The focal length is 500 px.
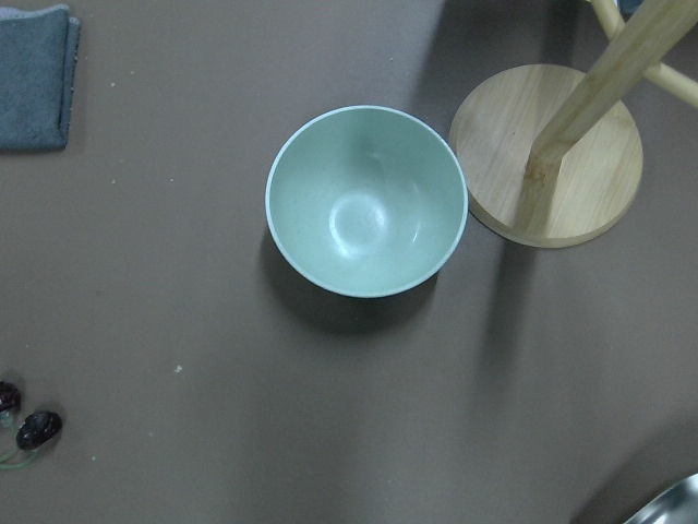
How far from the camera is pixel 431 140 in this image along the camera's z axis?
0.345 metres

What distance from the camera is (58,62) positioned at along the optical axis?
15.97 inches

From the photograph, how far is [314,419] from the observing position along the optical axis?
0.358 metres

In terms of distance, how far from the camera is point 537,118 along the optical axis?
1.285 feet

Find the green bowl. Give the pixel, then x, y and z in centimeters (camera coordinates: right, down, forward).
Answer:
(366, 202), at (1.3, -4.4, 38.1)

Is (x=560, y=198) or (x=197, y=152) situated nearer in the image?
(x=560, y=198)

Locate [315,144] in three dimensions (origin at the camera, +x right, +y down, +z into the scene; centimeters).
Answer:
(-2.4, -8.1, 35.4)

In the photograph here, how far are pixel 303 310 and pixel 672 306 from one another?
0.272 metres

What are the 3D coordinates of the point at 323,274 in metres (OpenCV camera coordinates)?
(-0.018, 0.010, 0.340)

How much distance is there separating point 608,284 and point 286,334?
24.2cm

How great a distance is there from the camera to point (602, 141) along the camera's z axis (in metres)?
0.385

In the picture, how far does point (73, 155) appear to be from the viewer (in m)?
0.402

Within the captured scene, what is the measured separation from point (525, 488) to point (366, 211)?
22.5 centimetres

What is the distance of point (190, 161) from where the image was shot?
400mm

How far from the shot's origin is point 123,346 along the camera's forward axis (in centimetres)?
37.0

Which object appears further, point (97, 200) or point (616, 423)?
point (97, 200)

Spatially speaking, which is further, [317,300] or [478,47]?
[478,47]

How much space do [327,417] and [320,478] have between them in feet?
0.134
